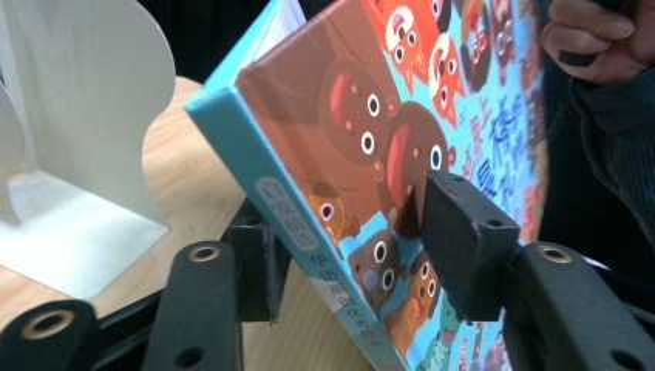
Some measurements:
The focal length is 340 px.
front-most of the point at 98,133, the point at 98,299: The point at 98,299.
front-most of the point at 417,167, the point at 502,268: The point at 502,268.
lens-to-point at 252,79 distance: 6.2 cm.
